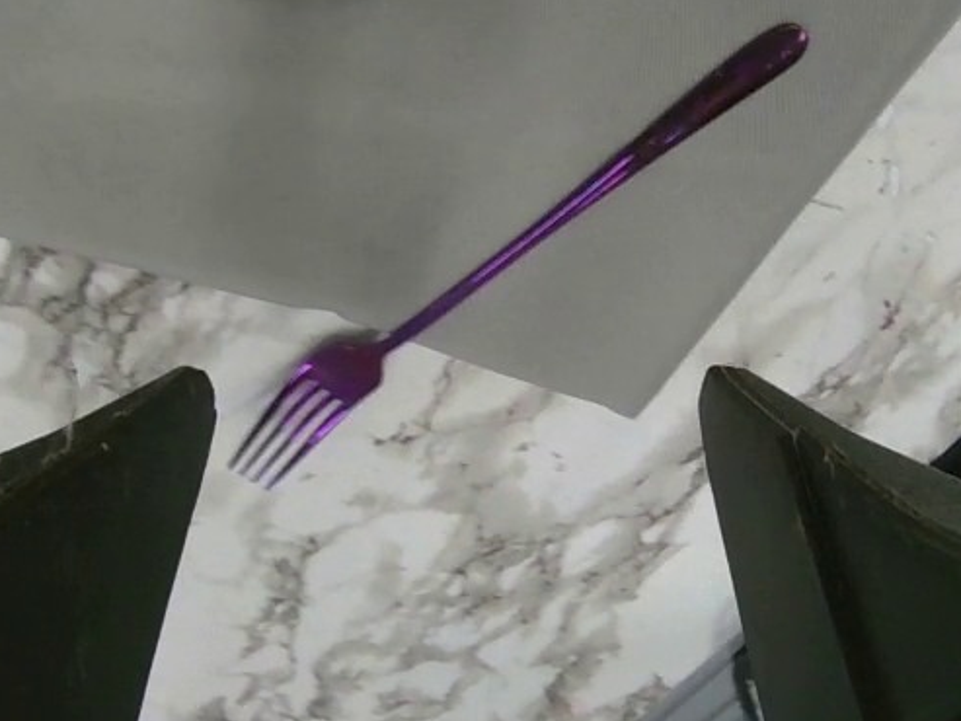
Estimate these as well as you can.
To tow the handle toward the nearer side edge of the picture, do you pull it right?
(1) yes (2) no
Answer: (1) yes
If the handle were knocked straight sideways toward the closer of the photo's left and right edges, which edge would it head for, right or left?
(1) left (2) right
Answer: (2) right
